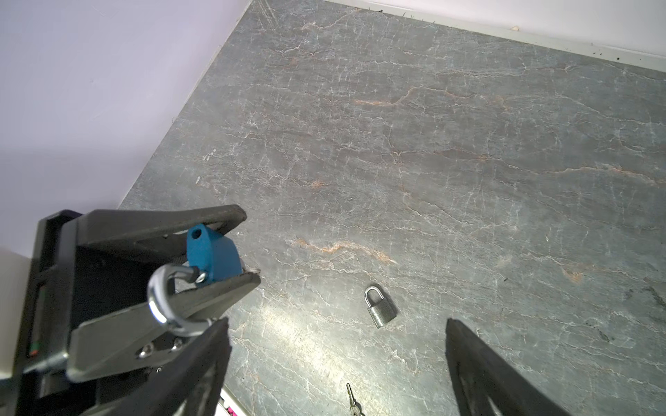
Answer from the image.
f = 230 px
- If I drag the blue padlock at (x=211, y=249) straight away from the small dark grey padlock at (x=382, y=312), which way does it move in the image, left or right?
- Left
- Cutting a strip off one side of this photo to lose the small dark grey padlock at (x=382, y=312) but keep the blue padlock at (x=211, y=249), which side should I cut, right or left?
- Right
